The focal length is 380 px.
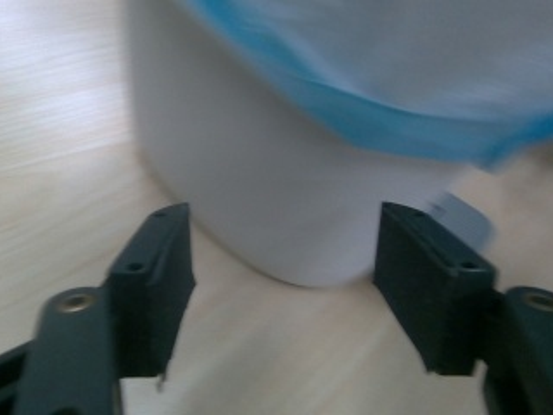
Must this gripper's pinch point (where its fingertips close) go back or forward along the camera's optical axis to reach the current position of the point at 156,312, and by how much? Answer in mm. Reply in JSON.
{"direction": "back", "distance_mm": 44}

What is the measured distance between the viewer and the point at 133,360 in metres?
0.070

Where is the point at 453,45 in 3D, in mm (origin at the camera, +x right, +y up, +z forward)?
(48, 44, 105)

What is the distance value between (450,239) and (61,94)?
0.834 feet

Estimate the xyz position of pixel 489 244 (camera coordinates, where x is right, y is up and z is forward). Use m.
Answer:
(0.137, -0.024, 0.252)

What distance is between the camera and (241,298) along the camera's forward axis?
17.6cm

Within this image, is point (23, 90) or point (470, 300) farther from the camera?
point (23, 90)

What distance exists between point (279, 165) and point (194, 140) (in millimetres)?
45

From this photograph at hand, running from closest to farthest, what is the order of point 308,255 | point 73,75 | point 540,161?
point 308,255, point 73,75, point 540,161

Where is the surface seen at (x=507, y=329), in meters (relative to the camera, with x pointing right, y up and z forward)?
(0.039, -0.021, 0.066)

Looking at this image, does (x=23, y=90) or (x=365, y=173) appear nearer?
(x=365, y=173)

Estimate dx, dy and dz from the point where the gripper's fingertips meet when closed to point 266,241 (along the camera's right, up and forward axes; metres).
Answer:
(-0.006, -0.008, 0.059)

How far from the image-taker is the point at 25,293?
0.492 feet

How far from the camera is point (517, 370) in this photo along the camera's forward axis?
0.199 feet

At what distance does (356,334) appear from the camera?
18.1cm

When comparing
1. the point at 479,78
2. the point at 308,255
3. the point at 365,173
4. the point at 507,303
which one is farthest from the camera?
the point at 308,255

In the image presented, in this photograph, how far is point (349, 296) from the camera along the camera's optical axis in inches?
7.61

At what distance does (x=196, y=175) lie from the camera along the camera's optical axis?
0.580ft

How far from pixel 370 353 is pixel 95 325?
14.5 centimetres

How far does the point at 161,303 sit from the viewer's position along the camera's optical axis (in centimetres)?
7.3

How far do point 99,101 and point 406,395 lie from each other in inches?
9.74

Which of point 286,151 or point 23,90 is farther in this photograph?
point 23,90

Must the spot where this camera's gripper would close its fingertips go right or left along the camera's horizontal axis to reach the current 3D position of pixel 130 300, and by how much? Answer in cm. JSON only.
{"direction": "left", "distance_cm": 2.8}

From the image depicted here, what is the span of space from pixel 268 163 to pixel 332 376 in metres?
0.096

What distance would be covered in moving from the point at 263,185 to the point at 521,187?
25.3 cm

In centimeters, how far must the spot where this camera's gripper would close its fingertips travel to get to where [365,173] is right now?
4.2

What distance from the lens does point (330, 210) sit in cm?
15.1
